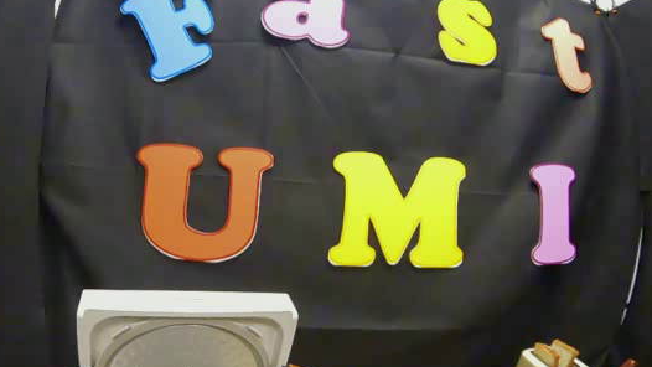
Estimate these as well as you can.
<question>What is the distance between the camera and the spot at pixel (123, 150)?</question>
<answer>32.3 in.</answer>
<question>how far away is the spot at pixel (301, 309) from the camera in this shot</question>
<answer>33.1 in.</answer>
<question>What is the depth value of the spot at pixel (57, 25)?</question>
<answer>31.4 in.</answer>
